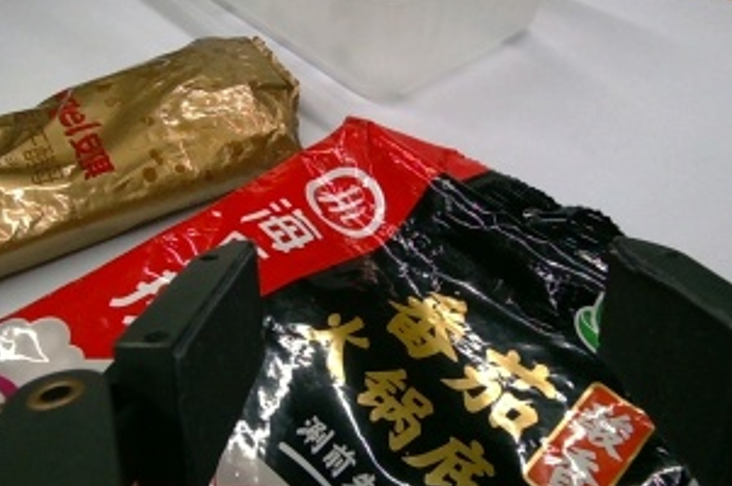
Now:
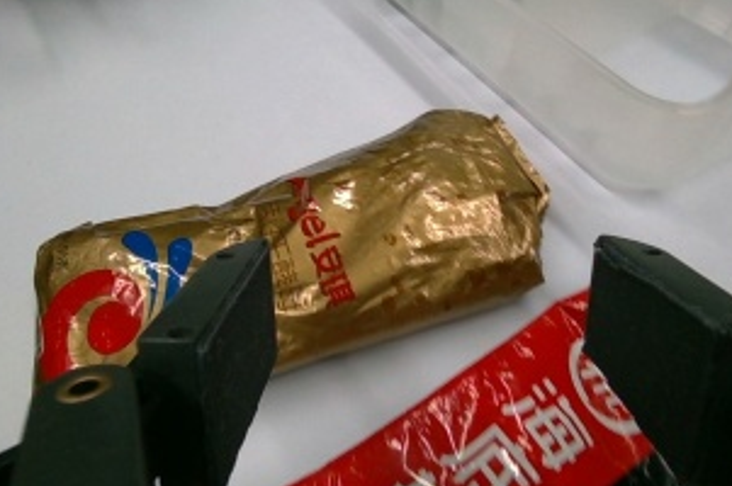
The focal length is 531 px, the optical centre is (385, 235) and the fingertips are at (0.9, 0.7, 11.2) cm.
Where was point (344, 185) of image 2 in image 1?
[105, 87]
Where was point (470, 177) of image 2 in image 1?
[226, 73]
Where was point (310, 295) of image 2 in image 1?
[68, 170]
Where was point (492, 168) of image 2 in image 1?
[247, 67]
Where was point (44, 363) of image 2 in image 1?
out of view
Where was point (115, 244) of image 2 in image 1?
out of view
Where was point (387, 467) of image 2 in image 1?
[135, 273]
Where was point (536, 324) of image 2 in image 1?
[277, 168]
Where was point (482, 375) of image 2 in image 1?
[226, 202]
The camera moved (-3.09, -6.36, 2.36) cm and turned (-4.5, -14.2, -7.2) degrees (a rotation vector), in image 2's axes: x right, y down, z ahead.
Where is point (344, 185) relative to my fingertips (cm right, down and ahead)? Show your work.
Match in image 1: (105, 87)
Lens distortion: small
Without the rotation = (105, 87) rotated by (4.5, 14.2, 7.2) degrees = (273, 32)
Shift in y = 32 - 185 = -153 px
Pixels from centre = 32 - 235 = -203 px
Depth = (focal length * move down - pixels from centre * move ahead) / shift = (531 * (-6.36) - (-203) * 2.36) / (-153) = (-3377.16 - (-479.08)) / (-153) = -2898.08 / (-153) = 18.9 cm
Right of the camera = (x - centre x) * depth / focal length = (344 - 385) * 18.9 / 531 = -1.5 cm
Down from the camera = (y - centre y) * depth / focal length = (185 - 235) * 18.9 / 531 = -1.8 cm
Offset = (right, down, depth) - fingertips = (-1.5, -1.8, 18.9) - (0.9, 0.7, 11.2) = (-2.4, -2.5, 7.7) cm
Would the fingertips close on that exact spot? no
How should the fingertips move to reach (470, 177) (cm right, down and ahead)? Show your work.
Match in image 1: (226, 73)
Lens distortion: small
Without the rotation = (226, 73) rotated by (4.5, 14.2, 7.2) degrees = (383, 23)
Shift in y = 23 - 177 = -154 px
Pixels from centre = 23 - 235 = -212 px
Depth = (focal length * move down - pixels from centre * move ahead) / shift = (531 * (-6.36) - (-212) * 2.36) / (-154) = (-3377.16 - (-500.32)) / (-154) = -2876.84 / (-154) = 18.7 cm
Right of the camera = (x - centre x) * depth / focal length = (470 - 385) * 18.7 / 531 = 3.0 cm
Down from the camera = (y - centre y) * depth / focal length = (177 - 235) * 18.7 / 531 = -2.0 cm
Offset = (right, down, depth) - fingertips = (3.0, -2.0, 18.7) - (0.9, 0.7, 11.2) = (2.1, -2.7, 7.5) cm
Would the fingertips close on that exact spot? no
